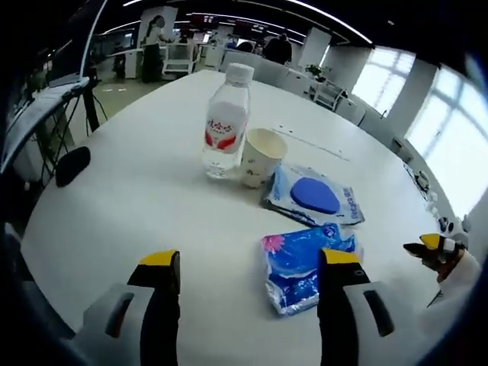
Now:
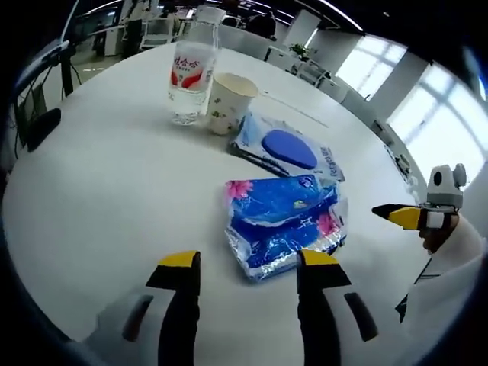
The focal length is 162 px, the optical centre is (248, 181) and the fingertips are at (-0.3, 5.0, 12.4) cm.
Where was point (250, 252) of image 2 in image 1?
[282, 295]
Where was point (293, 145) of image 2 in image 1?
[318, 191]
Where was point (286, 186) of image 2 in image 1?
[312, 237]
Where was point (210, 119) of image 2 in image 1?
[245, 175]
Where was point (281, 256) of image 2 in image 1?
[307, 297]
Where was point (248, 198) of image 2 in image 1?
[280, 251]
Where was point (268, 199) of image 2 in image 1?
[297, 251]
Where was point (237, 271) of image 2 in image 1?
[271, 309]
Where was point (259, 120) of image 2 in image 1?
[287, 169]
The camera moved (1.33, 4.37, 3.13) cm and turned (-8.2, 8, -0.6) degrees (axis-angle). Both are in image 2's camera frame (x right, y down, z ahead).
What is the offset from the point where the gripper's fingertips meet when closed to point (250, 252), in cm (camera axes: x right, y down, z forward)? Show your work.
Same point in image 1: (282, 295)
Lens distortion: too large to triangulate
Depth ≈ 12.9 cm
Right of the camera ≈ 0.1 cm
Down from the camera ≈ 6.0 cm
From the fingertips = (right, down, depth) - fingertips = (0.1, 6.0, 12.9) - (-0.3, 5.0, 12.4) = (0.4, 1.0, 0.5) cm
Is that point where the fingertips would close? yes
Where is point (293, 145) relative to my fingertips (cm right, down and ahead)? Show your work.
Same point in image 1: (318, 191)
Lens distortion: too large to triangulate
Depth ≈ 27.7 cm
Right of the camera ≈ 7.9 cm
Down from the camera ≈ -6.6 cm
From the fingertips = (right, down, depth) - fingertips = (7.9, -6.6, 27.7) - (-0.3, 5.0, 12.4) = (8.2, -11.6, 15.3) cm
Is that point where the fingertips would close? no
